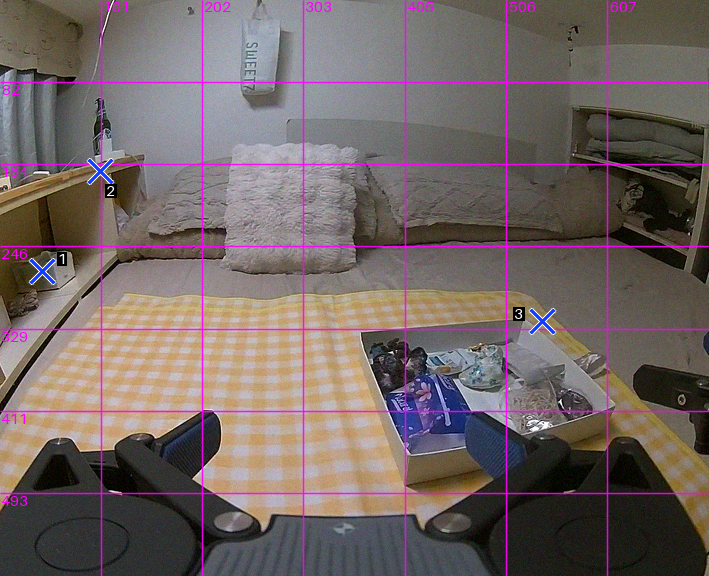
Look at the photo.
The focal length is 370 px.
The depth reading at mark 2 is 0.822 m.
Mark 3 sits 0.732 m from the camera.
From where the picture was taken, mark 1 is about 0.685 m away.
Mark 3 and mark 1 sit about 1.197 m from each other.
